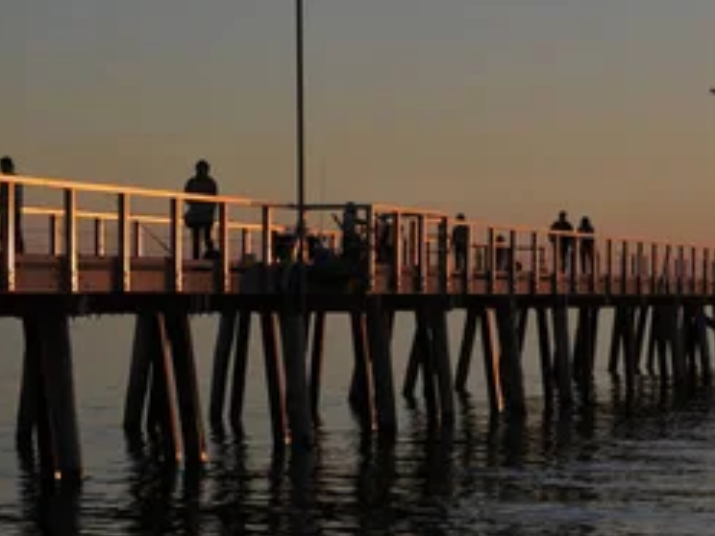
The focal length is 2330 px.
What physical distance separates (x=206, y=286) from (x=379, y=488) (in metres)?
3.95

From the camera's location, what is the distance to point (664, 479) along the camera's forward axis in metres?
33.1

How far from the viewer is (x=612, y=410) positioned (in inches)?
2029

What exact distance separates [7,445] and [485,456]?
908cm

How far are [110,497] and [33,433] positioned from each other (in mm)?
9333

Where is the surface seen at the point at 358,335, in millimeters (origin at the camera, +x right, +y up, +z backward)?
(27, -1275, -43890)

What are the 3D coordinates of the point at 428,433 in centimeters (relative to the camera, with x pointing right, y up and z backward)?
(129, -303, -4263)

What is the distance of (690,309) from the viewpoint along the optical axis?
230 feet

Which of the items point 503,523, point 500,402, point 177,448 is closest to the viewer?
point 503,523

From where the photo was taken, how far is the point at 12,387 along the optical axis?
2776 inches

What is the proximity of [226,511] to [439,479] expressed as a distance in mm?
5726

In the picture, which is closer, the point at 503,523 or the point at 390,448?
the point at 503,523

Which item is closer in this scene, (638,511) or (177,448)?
(638,511)

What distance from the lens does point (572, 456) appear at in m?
37.6

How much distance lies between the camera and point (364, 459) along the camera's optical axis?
36.6 metres

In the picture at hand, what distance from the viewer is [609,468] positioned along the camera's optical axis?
35094 mm

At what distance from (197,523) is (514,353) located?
22709 mm

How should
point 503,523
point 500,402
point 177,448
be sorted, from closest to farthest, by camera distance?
1. point 503,523
2. point 177,448
3. point 500,402

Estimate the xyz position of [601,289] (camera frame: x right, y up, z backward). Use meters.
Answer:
(5.66, -0.51, -54.52)

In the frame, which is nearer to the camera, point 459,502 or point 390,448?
point 459,502

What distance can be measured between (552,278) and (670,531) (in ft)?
81.7

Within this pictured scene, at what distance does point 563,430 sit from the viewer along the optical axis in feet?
145

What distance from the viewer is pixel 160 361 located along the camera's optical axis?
3292cm
